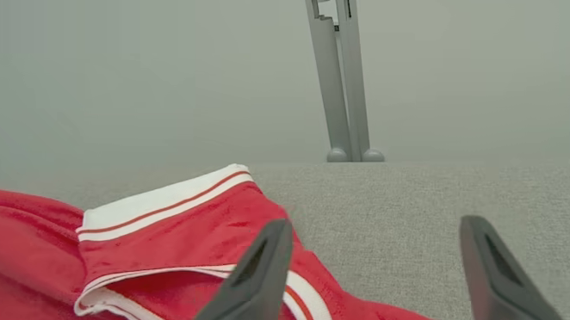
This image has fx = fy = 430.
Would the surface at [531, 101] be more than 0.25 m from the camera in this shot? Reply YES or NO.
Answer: YES
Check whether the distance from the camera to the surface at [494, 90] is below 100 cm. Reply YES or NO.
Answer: YES
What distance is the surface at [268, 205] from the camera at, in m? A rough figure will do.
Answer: approximately 0.35 m
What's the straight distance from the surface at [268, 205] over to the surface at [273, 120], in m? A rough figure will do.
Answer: approximately 0.46 m
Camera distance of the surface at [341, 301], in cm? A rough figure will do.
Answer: approximately 23 cm
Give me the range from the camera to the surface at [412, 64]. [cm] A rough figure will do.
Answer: approximately 66 cm
